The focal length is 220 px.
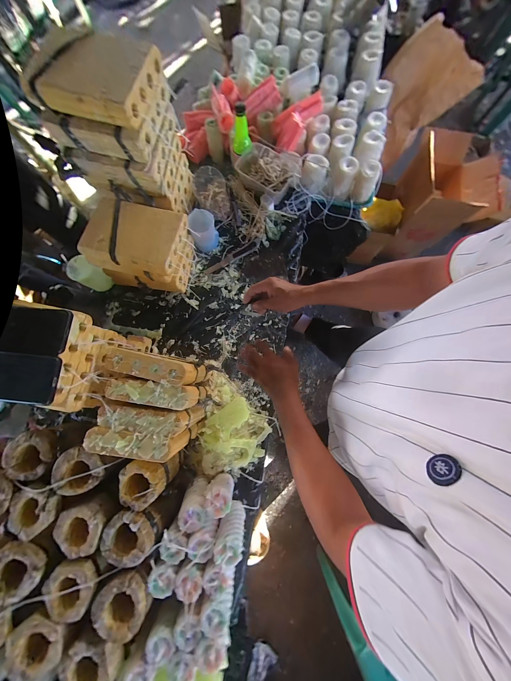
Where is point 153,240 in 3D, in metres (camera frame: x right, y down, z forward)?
(-0.241, -0.237, 0.524)

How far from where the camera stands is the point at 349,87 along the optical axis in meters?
0.754

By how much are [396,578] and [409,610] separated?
2.0cm

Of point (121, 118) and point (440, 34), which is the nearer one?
point (121, 118)

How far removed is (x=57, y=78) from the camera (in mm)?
437

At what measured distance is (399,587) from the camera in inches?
7.90

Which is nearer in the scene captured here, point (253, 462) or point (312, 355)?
point (253, 462)

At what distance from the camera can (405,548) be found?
0.695 ft

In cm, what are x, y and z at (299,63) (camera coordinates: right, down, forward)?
(16.7, -104.4, 83.4)

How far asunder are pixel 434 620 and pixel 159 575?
0.492 meters

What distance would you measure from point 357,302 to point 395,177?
1.392 meters

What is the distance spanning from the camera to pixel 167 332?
26.24 inches

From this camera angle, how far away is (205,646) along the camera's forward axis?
0.414m

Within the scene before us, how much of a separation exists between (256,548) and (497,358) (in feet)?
4.221

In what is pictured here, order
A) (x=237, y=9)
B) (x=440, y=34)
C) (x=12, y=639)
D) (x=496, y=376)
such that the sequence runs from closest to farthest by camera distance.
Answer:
(x=496, y=376) < (x=12, y=639) < (x=440, y=34) < (x=237, y=9)

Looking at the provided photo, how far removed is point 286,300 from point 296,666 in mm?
2033

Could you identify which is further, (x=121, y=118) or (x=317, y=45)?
(x=317, y=45)

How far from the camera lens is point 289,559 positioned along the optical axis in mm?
1281

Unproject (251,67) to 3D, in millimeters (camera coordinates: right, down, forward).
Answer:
(-15, -937, 760)

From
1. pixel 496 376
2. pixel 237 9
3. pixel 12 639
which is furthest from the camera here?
pixel 237 9

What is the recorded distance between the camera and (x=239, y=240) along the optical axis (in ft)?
2.377

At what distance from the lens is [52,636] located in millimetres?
400

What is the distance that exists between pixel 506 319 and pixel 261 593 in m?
1.760
